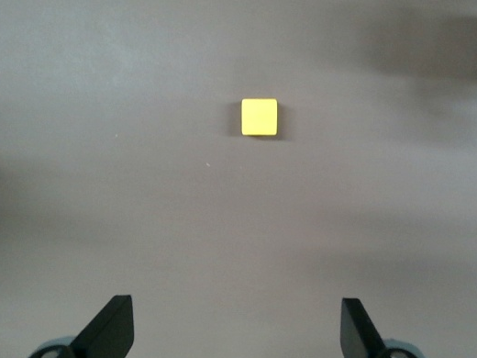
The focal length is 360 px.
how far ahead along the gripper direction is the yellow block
14.1 in.
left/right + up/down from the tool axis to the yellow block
Right: 0.2 in, up: 4.5 in.
